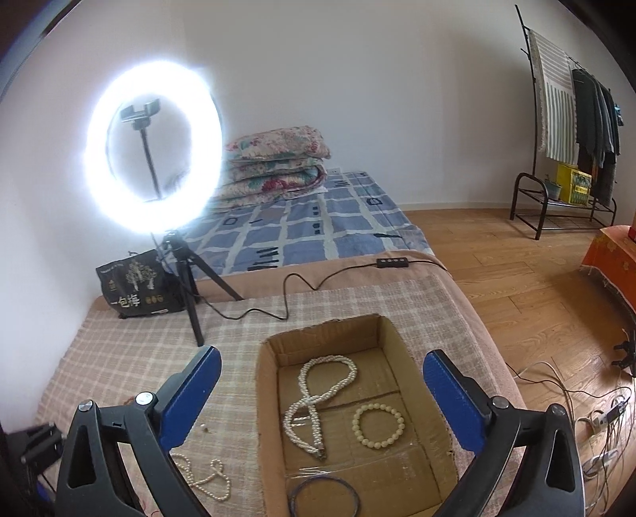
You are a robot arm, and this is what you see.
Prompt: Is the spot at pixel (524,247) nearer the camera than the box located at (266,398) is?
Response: no

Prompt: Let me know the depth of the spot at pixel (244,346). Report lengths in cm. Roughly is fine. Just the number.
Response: 38

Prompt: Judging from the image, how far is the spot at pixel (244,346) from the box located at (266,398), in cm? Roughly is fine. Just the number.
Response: 14

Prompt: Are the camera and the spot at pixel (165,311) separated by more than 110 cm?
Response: no

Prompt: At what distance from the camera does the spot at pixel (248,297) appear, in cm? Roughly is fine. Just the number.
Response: 49

